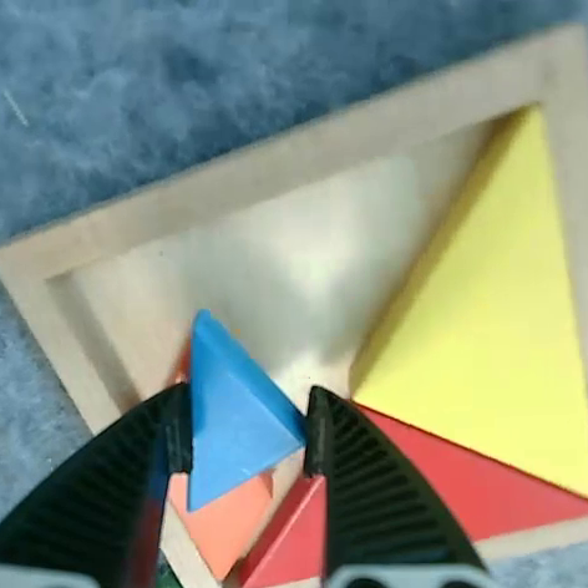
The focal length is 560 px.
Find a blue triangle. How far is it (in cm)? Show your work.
Location: (248, 426)
Edges: (192, 410), (299, 412)
Span in pixels = √((299 − 192)² + (412 − 410)²) = 107 px
Actual span ≈ 2.3 cm
Depth = focal length × actual span ÷ span in pixels = 560 × 2.3 ÷ 107 = 12.0 cm
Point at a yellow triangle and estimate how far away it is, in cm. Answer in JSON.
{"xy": [472, 360], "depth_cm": 12.1}
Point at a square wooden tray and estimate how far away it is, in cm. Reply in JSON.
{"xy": [289, 236], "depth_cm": 11.9}
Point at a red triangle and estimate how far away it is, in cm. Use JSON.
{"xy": [287, 554], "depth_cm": 14.6}
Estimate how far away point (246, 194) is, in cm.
10.9
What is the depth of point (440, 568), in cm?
7.5
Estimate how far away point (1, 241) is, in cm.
12.4
